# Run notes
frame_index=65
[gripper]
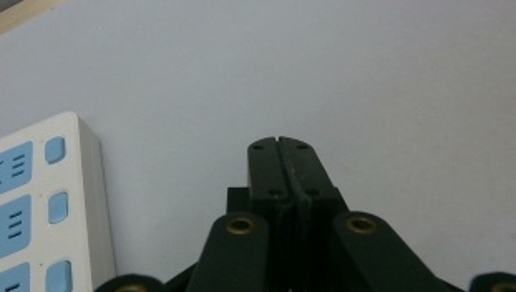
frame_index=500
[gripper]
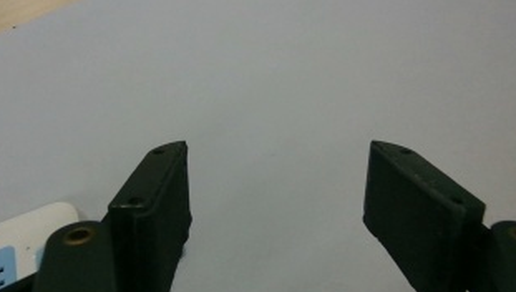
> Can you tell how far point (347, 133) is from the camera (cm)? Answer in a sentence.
The distance between the lens and point (347, 133) is 23.8 cm.
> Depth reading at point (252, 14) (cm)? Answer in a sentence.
Measured from the camera, point (252, 14) is 30.4 cm away.
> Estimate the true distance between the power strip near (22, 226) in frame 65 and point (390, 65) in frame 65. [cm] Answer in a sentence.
The distance separating the power strip near (22, 226) in frame 65 and point (390, 65) in frame 65 is roughly 24.5 cm.
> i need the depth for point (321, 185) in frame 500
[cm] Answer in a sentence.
Seen from the camera, point (321, 185) in frame 500 lies at a depth of 21.8 cm.
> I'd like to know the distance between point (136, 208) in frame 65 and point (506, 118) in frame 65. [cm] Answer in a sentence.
Between point (136, 208) in frame 65 and point (506, 118) in frame 65, the distance is 22.4 cm.
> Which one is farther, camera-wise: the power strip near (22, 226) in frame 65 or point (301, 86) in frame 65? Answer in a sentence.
Comparing how far the power strip near (22, 226) in frame 65 and point (301, 86) in frame 65 are from the camera, the farther is point (301, 86) in frame 65.
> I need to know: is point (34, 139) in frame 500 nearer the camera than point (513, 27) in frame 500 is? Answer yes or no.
Yes
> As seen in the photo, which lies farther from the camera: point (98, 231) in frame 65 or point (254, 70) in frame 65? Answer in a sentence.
As for point (98, 231) in frame 65 and point (254, 70) in frame 65, the farther away is point (254, 70) in frame 65.
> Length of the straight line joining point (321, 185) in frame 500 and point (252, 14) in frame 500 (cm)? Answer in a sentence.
Between point (321, 185) in frame 500 and point (252, 14) in frame 500, the distance is 16.6 cm.
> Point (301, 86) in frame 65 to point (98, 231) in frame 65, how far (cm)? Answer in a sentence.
The distance separating point (301, 86) in frame 65 and point (98, 231) in frame 65 is roughly 15.5 cm.
